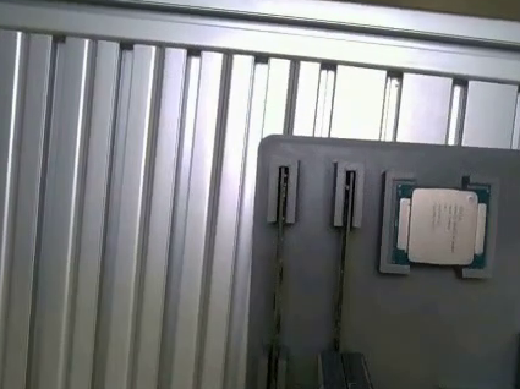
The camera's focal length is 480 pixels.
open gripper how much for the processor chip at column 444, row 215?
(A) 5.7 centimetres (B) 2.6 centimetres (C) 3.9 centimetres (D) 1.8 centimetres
C
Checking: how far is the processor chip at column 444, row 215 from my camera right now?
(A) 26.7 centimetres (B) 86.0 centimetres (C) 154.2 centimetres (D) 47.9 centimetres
A
